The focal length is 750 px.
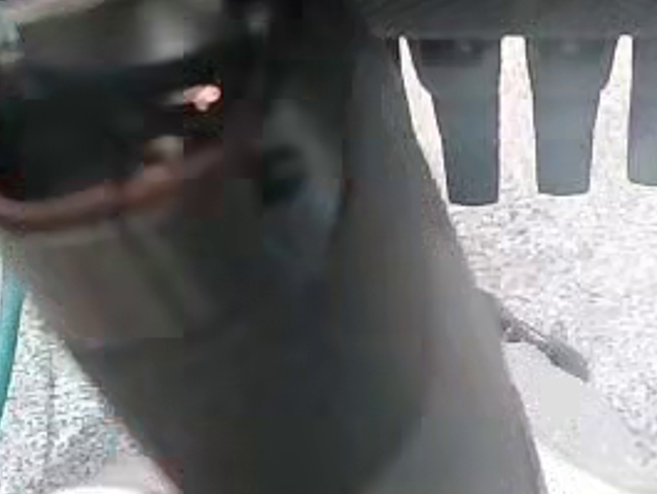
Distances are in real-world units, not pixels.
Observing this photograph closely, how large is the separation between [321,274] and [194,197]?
1.3 cm

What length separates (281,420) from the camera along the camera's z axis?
0.07 m

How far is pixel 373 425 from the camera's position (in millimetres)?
75

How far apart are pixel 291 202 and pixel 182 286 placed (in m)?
0.01

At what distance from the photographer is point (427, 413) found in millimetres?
78

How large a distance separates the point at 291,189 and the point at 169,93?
11 mm

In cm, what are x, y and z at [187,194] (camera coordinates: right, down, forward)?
(-1.0, -0.4, 5.7)

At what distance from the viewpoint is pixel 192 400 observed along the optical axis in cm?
7.1

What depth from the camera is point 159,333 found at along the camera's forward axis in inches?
2.59

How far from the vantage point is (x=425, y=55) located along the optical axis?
100 millimetres

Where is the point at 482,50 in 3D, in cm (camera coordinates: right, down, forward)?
(2.1, -2.7, 10.3)

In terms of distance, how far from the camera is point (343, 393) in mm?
72

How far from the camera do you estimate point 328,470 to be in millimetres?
78

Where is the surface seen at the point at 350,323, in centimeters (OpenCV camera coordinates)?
(0.2, 0.7, 6.8)

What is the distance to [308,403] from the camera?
72 millimetres
